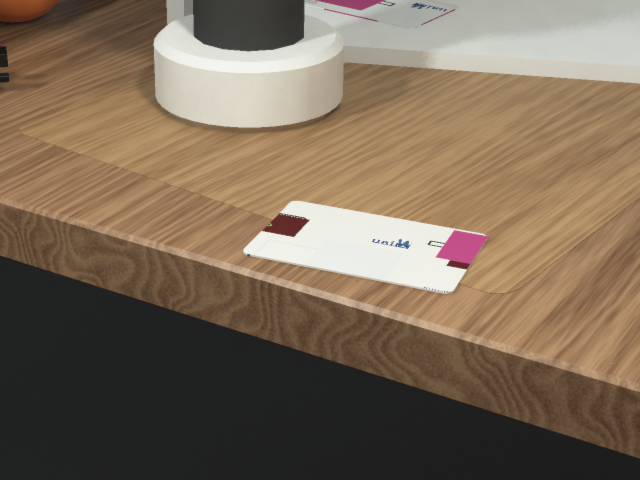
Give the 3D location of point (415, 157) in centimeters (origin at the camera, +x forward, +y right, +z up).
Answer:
(63.9, 4.4, 3.8)

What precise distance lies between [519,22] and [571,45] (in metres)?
0.046

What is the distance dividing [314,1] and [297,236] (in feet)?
0.968

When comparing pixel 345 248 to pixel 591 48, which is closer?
pixel 345 248

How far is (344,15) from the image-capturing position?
80.1cm

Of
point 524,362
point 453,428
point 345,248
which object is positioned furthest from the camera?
point 453,428

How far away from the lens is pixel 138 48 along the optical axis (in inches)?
30.41

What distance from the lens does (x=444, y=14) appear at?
0.805 meters

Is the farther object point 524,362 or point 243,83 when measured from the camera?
point 243,83

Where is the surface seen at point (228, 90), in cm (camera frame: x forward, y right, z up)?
(65.1, -4.3, 7.0)

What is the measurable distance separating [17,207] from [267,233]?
0.360 ft

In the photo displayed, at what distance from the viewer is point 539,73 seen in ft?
2.432

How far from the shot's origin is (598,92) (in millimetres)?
721

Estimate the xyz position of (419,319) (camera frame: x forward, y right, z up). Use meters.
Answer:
(0.505, 0.036, -0.029)

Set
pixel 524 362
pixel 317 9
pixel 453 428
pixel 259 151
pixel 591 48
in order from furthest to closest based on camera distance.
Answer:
pixel 453 428 > pixel 317 9 > pixel 591 48 > pixel 259 151 > pixel 524 362

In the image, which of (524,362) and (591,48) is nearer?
(524,362)

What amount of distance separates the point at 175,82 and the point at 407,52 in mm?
146

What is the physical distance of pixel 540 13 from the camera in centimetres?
81.1

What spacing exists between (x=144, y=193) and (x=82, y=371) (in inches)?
42.42

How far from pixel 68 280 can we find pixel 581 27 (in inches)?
46.20

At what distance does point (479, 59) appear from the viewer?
0.743 m

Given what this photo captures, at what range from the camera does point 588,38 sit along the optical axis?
2.530ft

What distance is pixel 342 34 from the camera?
770 mm
